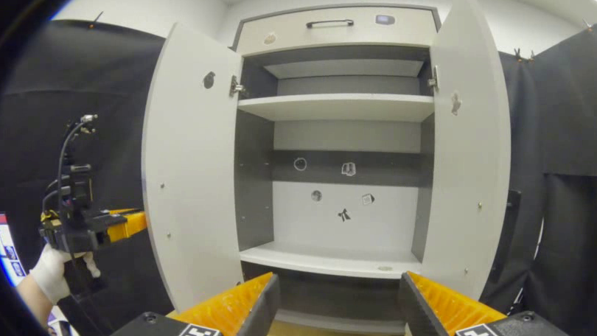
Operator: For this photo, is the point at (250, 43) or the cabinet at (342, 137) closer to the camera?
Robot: the point at (250, 43)
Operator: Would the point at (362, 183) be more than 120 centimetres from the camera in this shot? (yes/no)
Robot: no
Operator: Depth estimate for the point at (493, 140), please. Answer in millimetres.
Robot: about 146 millimetres
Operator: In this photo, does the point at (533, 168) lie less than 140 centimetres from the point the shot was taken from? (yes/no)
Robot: yes
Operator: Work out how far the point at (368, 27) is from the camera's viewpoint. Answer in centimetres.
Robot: about 35.0 centimetres
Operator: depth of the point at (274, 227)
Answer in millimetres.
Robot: about 693 millimetres
